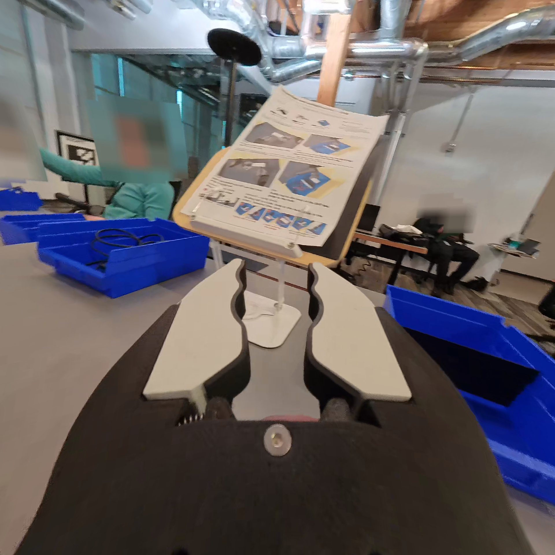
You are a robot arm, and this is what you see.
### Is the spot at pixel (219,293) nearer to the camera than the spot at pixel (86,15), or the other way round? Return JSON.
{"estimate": "spot at pixel (219,293)"}

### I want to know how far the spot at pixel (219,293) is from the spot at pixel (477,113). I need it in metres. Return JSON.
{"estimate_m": 5.14}

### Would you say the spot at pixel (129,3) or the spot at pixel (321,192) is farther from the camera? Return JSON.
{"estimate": "spot at pixel (129,3)"}

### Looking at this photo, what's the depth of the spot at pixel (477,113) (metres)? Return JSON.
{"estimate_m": 3.47}

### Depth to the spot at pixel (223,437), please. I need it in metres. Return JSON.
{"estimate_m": 0.05}

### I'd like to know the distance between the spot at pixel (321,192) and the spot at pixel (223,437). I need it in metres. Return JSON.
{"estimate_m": 0.42}

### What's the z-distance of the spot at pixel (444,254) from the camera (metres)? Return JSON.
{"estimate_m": 3.26}

